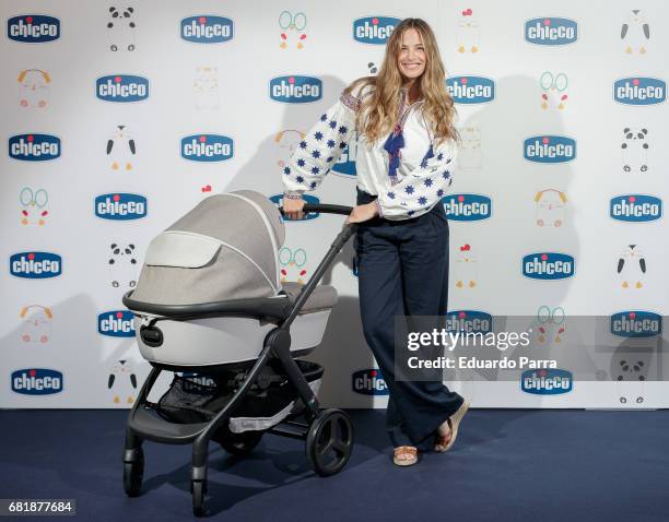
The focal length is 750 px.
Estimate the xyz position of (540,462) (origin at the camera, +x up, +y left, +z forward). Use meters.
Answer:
(-0.81, -0.83, 3.01)

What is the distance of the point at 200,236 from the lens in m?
2.45

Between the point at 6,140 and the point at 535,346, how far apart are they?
2.79m

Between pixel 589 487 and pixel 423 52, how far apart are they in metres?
1.73

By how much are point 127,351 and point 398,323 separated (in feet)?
4.90

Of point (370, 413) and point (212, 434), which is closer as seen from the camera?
point (212, 434)

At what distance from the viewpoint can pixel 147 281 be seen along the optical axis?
97.4 inches

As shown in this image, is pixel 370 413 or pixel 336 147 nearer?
pixel 336 147

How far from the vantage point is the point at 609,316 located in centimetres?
373

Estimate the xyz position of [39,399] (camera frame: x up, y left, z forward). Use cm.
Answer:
(-69, 147, 374)

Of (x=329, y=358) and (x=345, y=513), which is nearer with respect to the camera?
(x=345, y=513)

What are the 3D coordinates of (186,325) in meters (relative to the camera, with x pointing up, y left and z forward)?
(-0.21, 0.47, 2.38)

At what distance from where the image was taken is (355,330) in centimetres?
373

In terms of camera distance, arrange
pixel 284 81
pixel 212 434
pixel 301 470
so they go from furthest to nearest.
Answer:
1. pixel 284 81
2. pixel 301 470
3. pixel 212 434

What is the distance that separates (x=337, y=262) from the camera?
3.70 meters

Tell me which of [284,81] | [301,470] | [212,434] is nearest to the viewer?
[212,434]

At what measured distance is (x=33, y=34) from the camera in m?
3.59

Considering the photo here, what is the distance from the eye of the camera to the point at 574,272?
146 inches

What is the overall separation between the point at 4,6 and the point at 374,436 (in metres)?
2.68

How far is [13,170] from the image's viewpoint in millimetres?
3645

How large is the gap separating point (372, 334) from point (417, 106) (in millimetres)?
904

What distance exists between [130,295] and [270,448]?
1008 millimetres

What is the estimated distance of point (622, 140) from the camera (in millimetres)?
3654
